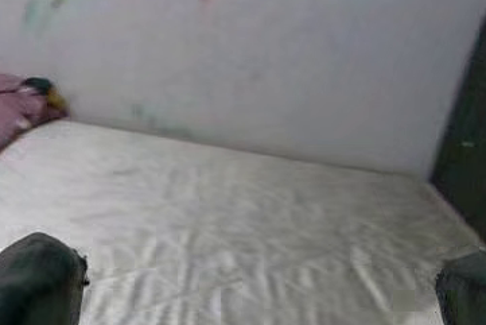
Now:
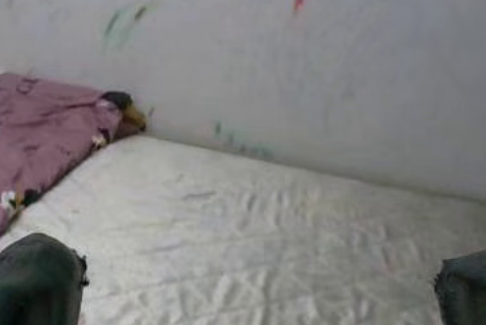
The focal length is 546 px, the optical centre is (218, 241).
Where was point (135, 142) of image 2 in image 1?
[58, 125]
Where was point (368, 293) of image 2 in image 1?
[279, 246]
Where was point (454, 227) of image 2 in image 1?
[352, 191]
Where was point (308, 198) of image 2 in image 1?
[225, 171]
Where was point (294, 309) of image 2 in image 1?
[215, 261]
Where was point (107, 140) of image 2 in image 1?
[31, 124]
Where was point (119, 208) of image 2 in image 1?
[49, 184]
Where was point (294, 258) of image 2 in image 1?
[213, 220]
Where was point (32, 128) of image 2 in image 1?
out of view
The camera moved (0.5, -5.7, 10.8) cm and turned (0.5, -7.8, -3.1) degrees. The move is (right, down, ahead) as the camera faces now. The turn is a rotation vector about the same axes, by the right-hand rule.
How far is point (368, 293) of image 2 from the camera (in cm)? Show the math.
In image 1: (279, 246)
Lens distortion: small
Corrected for the turn = (279, 246) rotated by (-0.5, 7.8, 3.1) degrees = (355, 256)
Disparity in y = 256 − 293 = -37 px
Pixels from centre = 256 − 241 = 15 px
Depth = (focal length × move down − pixels from centre × move ahead) / disparity = (546 × (-5.7) − 15 × 10.8) / (-37) = (-3112.2 − 162) / (-37) = -3274.2 / (-37) = 88.5 cm
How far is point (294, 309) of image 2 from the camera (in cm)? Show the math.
In image 1: (215, 261)
Lens distortion: small
Corrected for the turn = (215, 261) rotated by (-0.5, 7.8, 3.1) degrees = (288, 268)
Disparity in y = 268 − 309 = -41 px
Pixels from centre = 268 − 241 = 27 px
Depth = (focal length × move down − pixels from centre × move ahead) / disparity = (546 × (-5.7) − 27 × 10.8) / (-41) = (-3112.2 − 291.6) / (-41) = -3403.8 / (-41) = 83.0 cm
